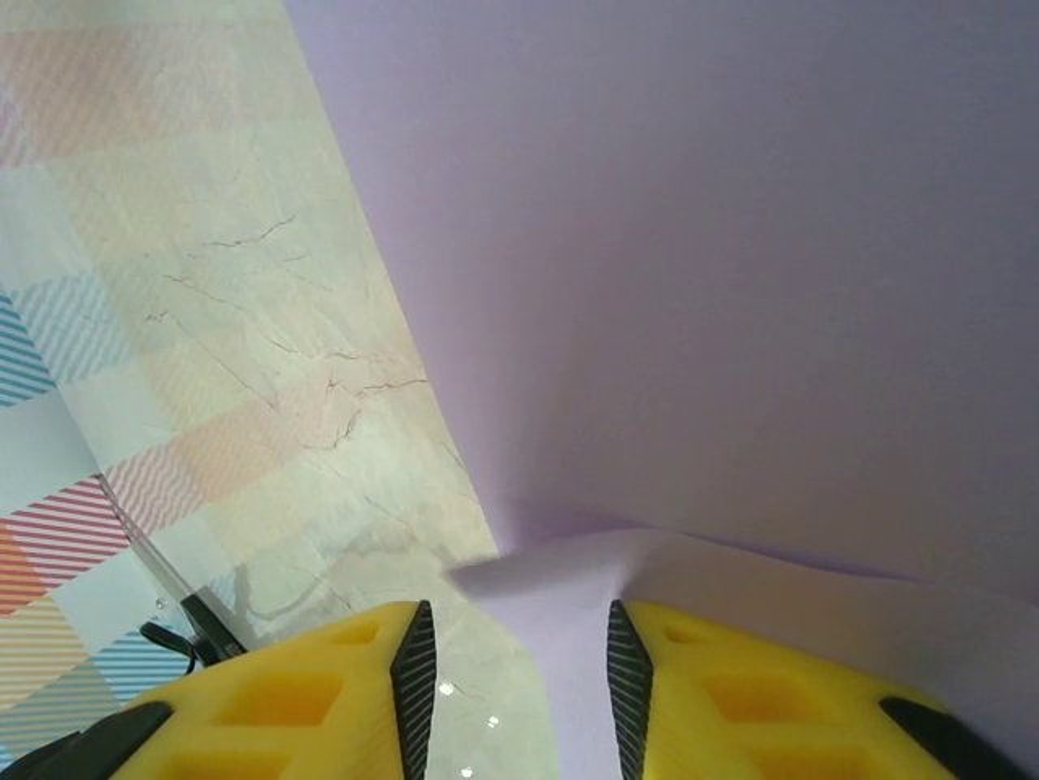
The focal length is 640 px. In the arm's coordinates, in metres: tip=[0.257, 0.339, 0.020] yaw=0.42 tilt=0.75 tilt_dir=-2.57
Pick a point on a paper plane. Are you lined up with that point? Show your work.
Paper plane: pixel (731, 585)
Spot straight below the gripper: (564, 593)
Offset right in the picture ≈ 0.023 m
Offset up in the picture ≈ 0.018 m
Picture right, in the arm's axes = (cos(yaw), sin(yaw)) = (cos(0.42), sin(0.42)) = (0.913, 0.408)
Picture up, in the arm's axes = (-sin(yaw), cos(yaw)) = (-0.408, 0.913)
Move = offset right × picture right + offset up × picture up = 0.023 × (0.913, 0.408) + 0.018 × (-0.408, 0.913) = (0.014, 0.026) m
Goal = tip + move = (0.257, 0.339) + (0.014, 0.026) = (0.271, 0.365) m
Distance to move = √(0.014² + 0.026²) = 0.030 m
Lined up (within 0.02 m)? 0.030 ≥ 0.02, so no
